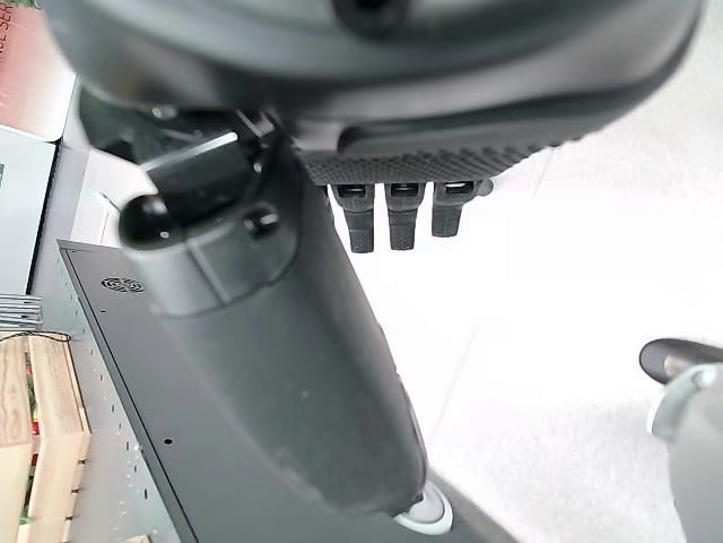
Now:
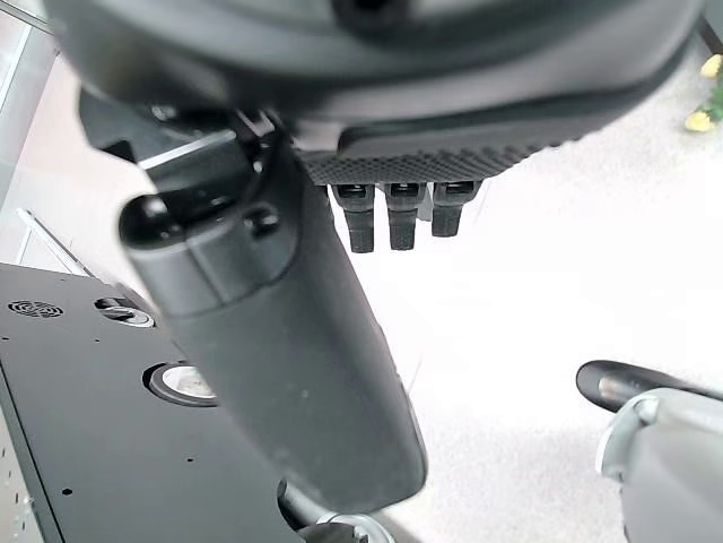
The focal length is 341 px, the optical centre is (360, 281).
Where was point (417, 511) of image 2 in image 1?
[469, 475]
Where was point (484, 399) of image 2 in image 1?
[539, 374]
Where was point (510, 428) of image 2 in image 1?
[565, 403]
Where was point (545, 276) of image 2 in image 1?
[610, 251]
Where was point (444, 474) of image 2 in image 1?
[496, 443]
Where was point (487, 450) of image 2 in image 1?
[541, 423]
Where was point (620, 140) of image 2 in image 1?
[701, 102]
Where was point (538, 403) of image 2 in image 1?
[597, 379]
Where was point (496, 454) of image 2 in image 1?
[550, 427]
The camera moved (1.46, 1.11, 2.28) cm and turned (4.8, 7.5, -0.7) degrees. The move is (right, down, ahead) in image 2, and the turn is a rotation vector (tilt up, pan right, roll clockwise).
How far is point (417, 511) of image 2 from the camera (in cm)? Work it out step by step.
In image 1: (469, 475)
Lens distortion: small
With the camera's turn undone = (469, 475) rotated by (-4.8, -7.5, 0.7) degrees = (423, 509)
Parallax in x = 423 - 417 = 6 px, too small to triangulate
Depth by eye ≈ 55.2 cm
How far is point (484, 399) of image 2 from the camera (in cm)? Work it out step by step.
In image 1: (539, 374)
Lens distortion: small
With the camera's turn undone = (539, 374) rotated by (-4.8, -7.5, 0.7) degrees = (488, 401)
Parallax in x = 488 - 484 = 4 px, too small to triangulate
Depth by eye ≈ 52.8 cm
